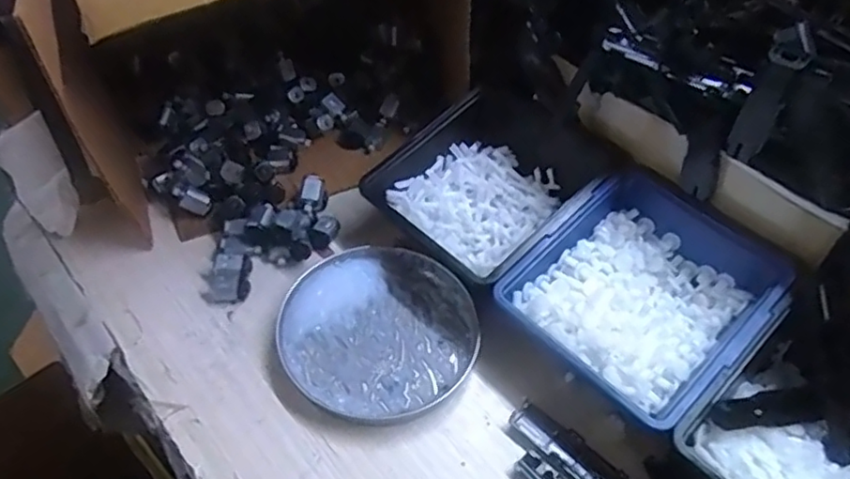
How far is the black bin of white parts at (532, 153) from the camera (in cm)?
52.4
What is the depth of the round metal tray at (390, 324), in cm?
46.5
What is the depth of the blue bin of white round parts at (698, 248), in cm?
45.7
